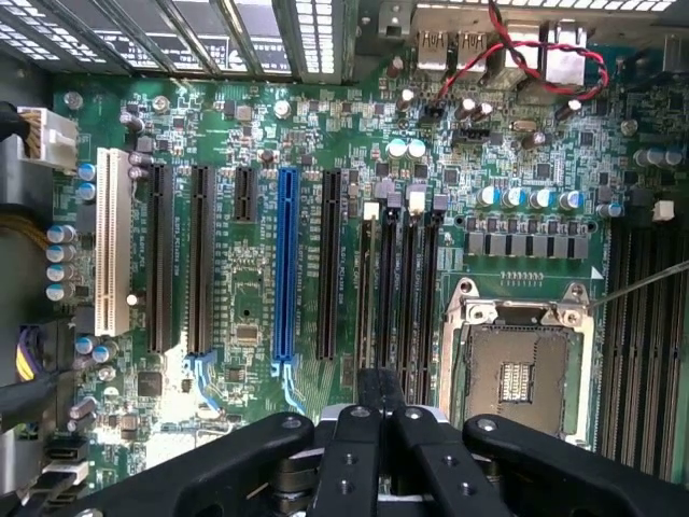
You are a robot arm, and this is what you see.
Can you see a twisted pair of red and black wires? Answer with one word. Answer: Yes
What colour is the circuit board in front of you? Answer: The circuit board is green.
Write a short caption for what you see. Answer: Black gripper over a computer motherboard
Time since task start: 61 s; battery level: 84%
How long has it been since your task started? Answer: It has been 61 seconds since my task started.
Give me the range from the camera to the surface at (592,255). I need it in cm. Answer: Approx. 21.1 cm.
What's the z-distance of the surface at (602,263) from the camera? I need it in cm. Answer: Approx. 21.1 cm.
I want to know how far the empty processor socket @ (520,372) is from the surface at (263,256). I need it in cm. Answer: Approx. 14.1 cm.
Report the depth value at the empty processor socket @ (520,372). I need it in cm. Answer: Approx. 21.2 cm.
